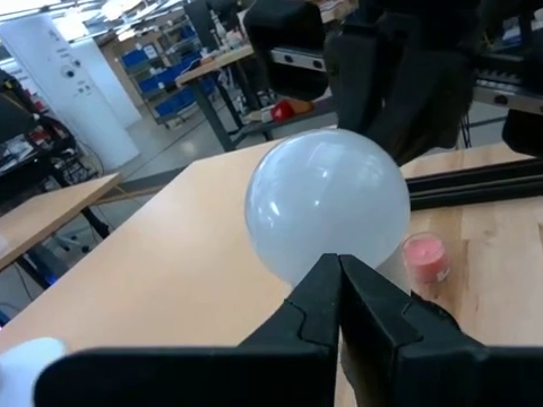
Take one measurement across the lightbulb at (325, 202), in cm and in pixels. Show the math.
Real size ≈ 6.3 cm
Edge pixels: (245, 221), (405, 185)
Size in the image = √((405 - 245)² + (221 - 185)²) = 164 px
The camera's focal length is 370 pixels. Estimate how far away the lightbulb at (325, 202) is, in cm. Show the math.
Depth = focal length × real size / size in the image = 370 × 6.3 / 164 = 14.2 cm
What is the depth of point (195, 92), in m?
2.680
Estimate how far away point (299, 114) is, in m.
2.590
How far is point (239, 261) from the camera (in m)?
0.650
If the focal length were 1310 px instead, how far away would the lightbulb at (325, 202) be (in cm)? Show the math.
Depth = focal length × real size / size in the image = 1310 × 6.3 / 164 = 50.3 cm
